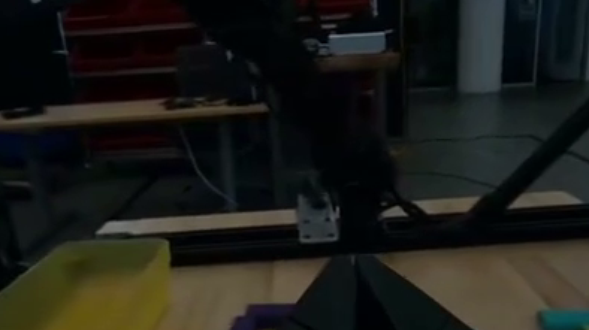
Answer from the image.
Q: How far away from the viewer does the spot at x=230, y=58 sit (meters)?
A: 2.73
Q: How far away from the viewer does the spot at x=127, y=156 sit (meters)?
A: 3.55
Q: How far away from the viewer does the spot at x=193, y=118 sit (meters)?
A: 2.61
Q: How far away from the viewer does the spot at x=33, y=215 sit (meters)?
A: 3.21
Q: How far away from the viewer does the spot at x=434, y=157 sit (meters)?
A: 3.73
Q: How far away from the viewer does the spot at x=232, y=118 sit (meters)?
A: 2.64
